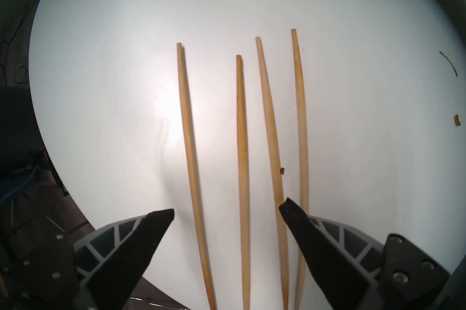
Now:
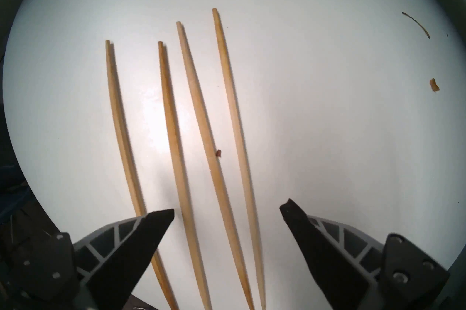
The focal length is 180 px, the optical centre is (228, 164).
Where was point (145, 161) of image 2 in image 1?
[210, 172]
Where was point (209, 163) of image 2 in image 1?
[273, 179]
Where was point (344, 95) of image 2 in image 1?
[392, 126]
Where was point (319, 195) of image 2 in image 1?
[362, 212]
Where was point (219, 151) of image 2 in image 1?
[283, 169]
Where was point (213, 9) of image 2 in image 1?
[293, 30]
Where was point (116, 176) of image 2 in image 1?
[178, 185]
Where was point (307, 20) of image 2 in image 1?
[370, 53]
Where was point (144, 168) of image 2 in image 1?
[208, 179]
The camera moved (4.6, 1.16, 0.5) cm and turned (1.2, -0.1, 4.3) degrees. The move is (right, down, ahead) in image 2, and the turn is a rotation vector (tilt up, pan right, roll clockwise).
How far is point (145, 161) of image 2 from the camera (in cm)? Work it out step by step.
In image 1: (210, 172)
Lens distortion: small
Corrected for the turn = (210, 172) rotated by (-1.2, 0.1, -4.3) degrees = (211, 177)
Parallax in x = 211 - 145 = 66 px
Pixels from centre = 211 - 228 = -17 px
Depth = (focal length · move right - pixels from centre · move ahead) / parallax = (180 · 4.6 - (-17) · 0.5) / 66 = (828 - (-8.5)) / 66 = 836.5 / 66 = 12.7 cm
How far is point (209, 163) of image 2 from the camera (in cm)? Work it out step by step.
In image 1: (273, 179)
Lens distortion: small
Corrected for the turn = (273, 179) rotated by (-1.2, 0.1, -4.3) degrees = (275, 179)
Parallax in x = 275 - 209 = 66 px
Pixels from centre = 275 - 228 = 47 px
Depth = (focal length · move right - pixels from centre · move ahead) / parallax = (180 · 4.6 - 47 · 0.5) / 66 = (828 - 23.5) / 66 = 804.5 / 66 = 12.2 cm
